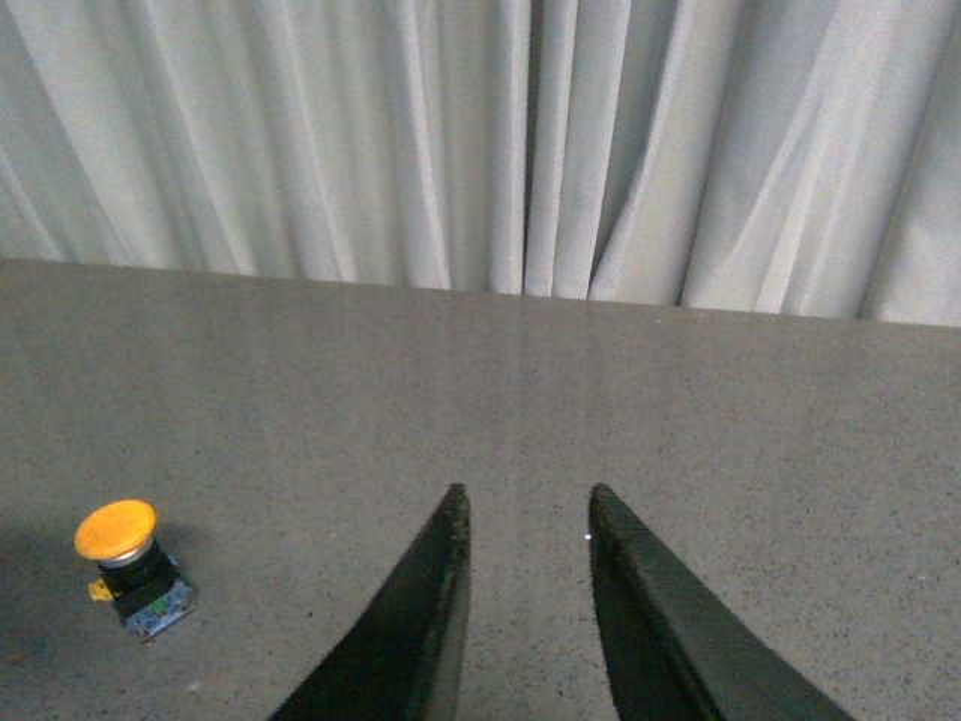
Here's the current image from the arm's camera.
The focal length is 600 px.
How far must the end effector travel sideways and vertically to aim directly at the yellow button?
A. left by 20.0 centimetres; up by 15.9 centimetres
B. right by 20.0 centimetres; down by 15.9 centimetres
C. right by 20.0 centimetres; up by 15.9 centimetres
D. left by 20.0 centimetres; down by 15.9 centimetres
D. left by 20.0 centimetres; down by 15.9 centimetres
Please tell me the depth of the yellow button as seen from the camera.
A. 31.2 centimetres
B. 15.8 centimetres
A. 31.2 centimetres
